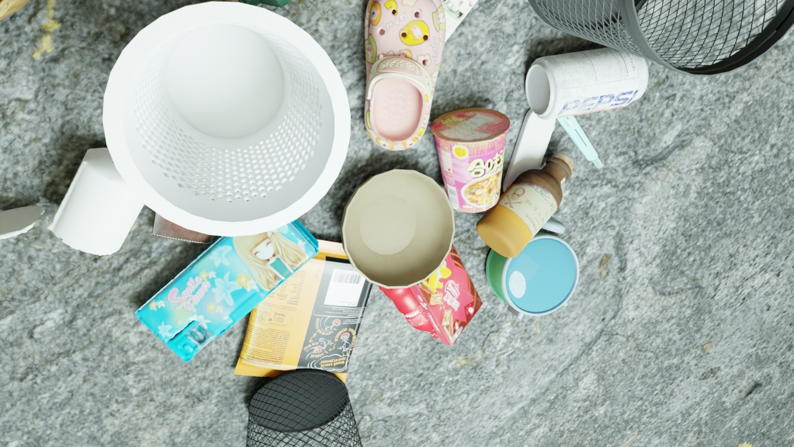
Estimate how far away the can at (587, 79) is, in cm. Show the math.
Edges: (525, 91), (648, 72)
Physical span ≈ 16.0 cm
Apparent span = √((648 − 525)² + (91 − 72)²) = 124 px
Focal length ≈ 570 px
Distance from the camera = focal length × physical span ÷ apparent span = 570 × 16.0 ÷ 124 = 73.5 cm
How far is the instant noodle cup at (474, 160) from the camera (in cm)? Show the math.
Edges: (470, 107), (470, 212)
Physical span ≈ 13.4 cm
Apparent span = 212 − 107 = 105 px
Distance from the camera = focal length × physical span ÷ apparent span = 570 × 13.4 ÷ 105 = 72.7 cm
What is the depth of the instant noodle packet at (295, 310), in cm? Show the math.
Edges: (325, 240), (288, 370)
Physical span ≈ 18.4 cm
Apparent span = √((325 − 288)² + (370 − 240)²) = 135 px
Distance from the camera = focal length × physical span ÷ apparent span = 570 × 18.4 ÷ 135 = 77.7 cm
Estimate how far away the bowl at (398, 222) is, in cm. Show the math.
Edges: (396, 169), (396, 288)
Physical span ≈ 15.4 cm
Apparent span = 288 − 169 = 119 px
Distance from the camera = focal length × physical span ÷ apparent span = 570 × 15.4 ÷ 119 = 73.8 cm
